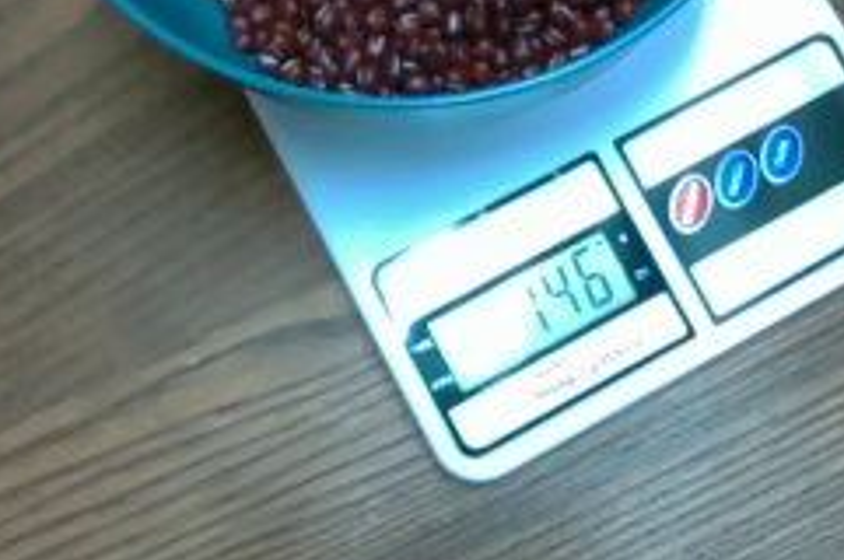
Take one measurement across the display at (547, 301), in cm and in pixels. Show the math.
Physical size ≈ 5.2 cm
Endpoints: (446, 356), (622, 262)
Size in the image = √((622 − 446)² + (356 − 262)²) = 200 px
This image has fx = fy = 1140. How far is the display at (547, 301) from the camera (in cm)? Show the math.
Distance from the camera = focal length × physical size / size in the image = 1140 × 5.2 / 200 = 29.6 cm
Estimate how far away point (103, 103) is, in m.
0.327
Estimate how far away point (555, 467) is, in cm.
30.3
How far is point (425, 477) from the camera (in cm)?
30.2
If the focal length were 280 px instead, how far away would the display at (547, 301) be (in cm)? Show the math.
Distance from the camera = focal length × physical size / size in the image = 280 × 5.2 / 200 = 7.3 cm
